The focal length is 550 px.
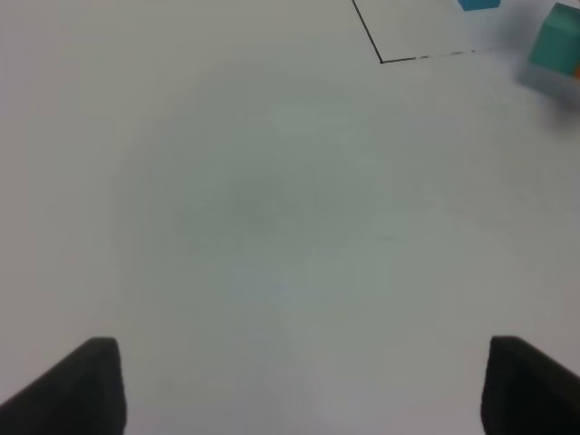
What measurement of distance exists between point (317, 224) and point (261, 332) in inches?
3.90

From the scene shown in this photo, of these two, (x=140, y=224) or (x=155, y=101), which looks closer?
(x=140, y=224)

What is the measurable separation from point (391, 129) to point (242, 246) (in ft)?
0.594

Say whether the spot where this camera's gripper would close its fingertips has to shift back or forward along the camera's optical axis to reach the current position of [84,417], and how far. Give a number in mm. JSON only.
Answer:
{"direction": "back", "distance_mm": 33}

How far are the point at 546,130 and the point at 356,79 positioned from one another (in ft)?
0.585

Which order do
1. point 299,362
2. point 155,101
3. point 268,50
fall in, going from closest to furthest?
point 299,362 < point 155,101 < point 268,50

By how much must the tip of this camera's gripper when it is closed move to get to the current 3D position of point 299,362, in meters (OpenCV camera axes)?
(0.000, 0.062, 0.235)

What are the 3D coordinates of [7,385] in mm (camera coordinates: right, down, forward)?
(-175, 100, 337)

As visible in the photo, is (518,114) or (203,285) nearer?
(203,285)

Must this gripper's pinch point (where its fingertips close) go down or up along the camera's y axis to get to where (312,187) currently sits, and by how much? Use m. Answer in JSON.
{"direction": "up", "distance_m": 0.058}

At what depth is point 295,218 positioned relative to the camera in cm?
42.6

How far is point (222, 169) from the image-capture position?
45.0cm

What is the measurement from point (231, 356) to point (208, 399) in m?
0.030

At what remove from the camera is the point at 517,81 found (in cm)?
54.0

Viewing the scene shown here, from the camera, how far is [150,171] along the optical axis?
443 millimetres

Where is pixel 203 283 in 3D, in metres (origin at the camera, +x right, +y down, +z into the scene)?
(-0.065, 0.044, 0.388)

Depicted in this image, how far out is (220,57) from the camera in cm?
53.2

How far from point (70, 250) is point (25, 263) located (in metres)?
0.030

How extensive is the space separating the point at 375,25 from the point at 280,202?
256mm

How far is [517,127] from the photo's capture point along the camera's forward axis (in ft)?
1.649

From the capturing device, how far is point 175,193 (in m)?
0.432

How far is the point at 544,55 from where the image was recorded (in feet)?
1.657

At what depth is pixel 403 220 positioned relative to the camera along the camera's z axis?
0.433 m

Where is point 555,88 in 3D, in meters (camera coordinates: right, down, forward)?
(0.252, -0.128, 0.537)

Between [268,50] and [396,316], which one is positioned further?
[268,50]

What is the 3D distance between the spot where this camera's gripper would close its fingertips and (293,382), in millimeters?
238

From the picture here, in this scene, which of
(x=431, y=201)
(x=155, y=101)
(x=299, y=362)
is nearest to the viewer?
(x=299, y=362)
